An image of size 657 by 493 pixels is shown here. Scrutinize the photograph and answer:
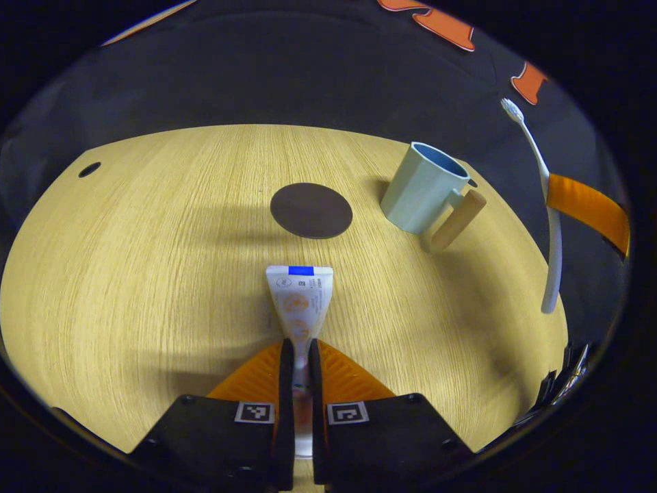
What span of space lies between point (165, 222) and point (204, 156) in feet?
0.473

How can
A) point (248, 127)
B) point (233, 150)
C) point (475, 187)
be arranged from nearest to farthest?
point (233, 150), point (248, 127), point (475, 187)

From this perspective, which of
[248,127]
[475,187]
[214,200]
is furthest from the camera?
[475,187]

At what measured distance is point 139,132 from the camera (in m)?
0.249

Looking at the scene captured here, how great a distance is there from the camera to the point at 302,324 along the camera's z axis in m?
0.129

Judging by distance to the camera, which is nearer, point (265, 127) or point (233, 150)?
point (233, 150)

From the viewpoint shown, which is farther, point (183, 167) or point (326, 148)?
point (326, 148)

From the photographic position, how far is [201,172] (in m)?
0.222

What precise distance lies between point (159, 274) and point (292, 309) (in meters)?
0.115

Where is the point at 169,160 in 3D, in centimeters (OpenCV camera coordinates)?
(-22.3, -14.5, 23.0)

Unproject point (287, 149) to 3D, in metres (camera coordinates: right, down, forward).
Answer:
(-0.056, -0.165, 0.294)

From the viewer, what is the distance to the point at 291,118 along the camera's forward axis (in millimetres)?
345

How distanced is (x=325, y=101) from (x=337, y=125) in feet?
0.228

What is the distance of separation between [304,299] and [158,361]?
0.121 meters

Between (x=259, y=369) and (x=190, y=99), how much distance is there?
43.2cm

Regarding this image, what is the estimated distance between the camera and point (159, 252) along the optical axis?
14.7 cm

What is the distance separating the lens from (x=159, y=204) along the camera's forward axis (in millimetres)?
177

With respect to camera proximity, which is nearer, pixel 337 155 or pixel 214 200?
pixel 214 200

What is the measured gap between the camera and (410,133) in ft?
1.371

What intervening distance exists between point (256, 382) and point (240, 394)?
0.040 ft

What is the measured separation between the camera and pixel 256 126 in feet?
1.088

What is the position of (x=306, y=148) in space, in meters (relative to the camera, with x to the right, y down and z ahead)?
(-0.030, -0.173, 0.307)

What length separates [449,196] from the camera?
214mm
